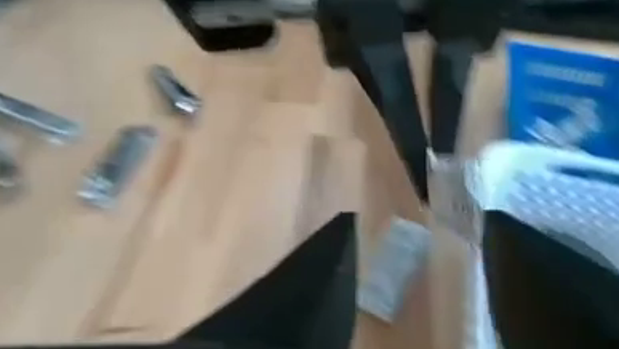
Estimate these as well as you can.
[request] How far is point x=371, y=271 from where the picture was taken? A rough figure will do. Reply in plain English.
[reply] Point x=371, y=271 sits 32 centimeters from the camera.
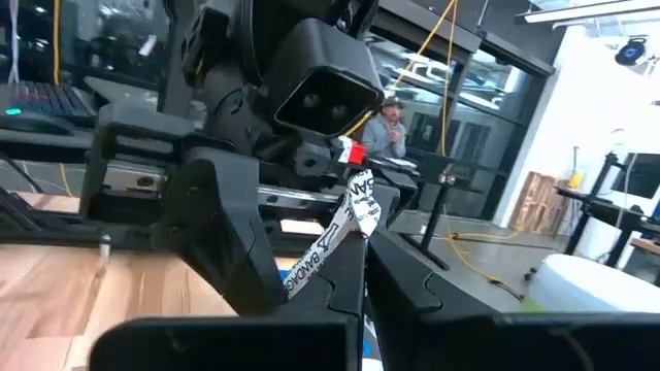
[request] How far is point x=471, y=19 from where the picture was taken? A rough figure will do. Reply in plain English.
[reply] Point x=471, y=19 sits 390 centimeters from the camera.
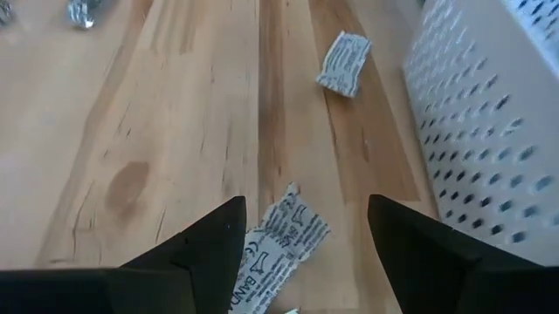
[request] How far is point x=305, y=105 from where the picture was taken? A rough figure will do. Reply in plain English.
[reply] Point x=305, y=105 sits 18 centimeters from the camera.
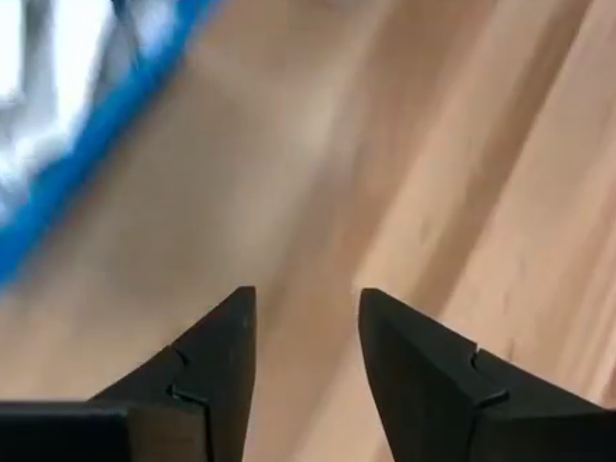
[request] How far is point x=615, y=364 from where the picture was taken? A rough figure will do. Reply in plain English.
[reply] Point x=615, y=364 sits 23 centimeters from the camera.
